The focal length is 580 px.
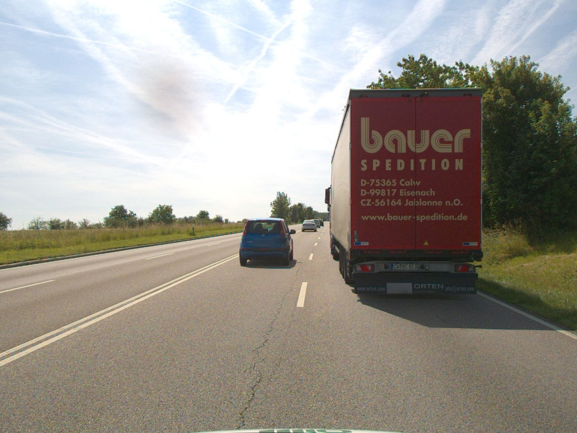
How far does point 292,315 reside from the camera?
9.39 metres

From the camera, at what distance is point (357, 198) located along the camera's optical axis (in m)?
11.0

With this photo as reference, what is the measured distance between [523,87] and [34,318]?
19.8 m

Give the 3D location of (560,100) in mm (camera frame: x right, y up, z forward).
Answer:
(10996, 4468, 23752)

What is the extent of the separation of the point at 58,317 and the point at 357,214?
18.1 feet

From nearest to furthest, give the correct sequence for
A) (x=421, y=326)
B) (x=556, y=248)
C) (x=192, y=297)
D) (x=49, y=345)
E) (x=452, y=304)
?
(x=49, y=345) < (x=421, y=326) < (x=452, y=304) < (x=192, y=297) < (x=556, y=248)

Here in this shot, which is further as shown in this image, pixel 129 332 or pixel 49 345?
pixel 129 332

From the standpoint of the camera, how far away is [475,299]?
11306 mm

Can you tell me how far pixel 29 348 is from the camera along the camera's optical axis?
699 cm

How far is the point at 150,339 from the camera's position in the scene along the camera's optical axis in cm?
751

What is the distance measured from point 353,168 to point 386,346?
14.4ft

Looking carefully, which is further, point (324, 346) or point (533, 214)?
point (533, 214)

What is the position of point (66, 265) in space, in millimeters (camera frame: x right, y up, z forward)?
(-7767, -1618, 20165)

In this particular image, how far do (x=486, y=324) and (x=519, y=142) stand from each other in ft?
48.1

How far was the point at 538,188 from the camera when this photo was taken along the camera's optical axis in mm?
21056

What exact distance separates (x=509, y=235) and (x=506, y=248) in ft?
1.86

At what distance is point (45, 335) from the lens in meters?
7.80

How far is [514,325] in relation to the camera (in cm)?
866

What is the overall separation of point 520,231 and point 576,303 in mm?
11520

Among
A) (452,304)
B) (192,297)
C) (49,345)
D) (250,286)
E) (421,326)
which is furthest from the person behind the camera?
(250,286)

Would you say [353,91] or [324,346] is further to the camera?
[353,91]

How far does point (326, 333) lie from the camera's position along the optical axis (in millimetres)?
7867

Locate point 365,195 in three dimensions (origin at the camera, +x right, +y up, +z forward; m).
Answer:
(1.46, 0.39, 11.12)
